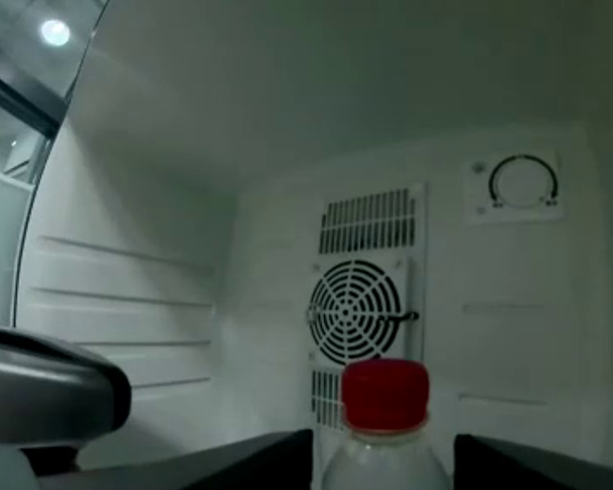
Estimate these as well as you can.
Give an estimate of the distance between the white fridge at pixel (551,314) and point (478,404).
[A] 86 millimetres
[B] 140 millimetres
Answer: A
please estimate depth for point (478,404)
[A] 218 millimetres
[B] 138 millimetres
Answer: B
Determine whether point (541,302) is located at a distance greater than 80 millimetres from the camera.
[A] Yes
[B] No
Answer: A
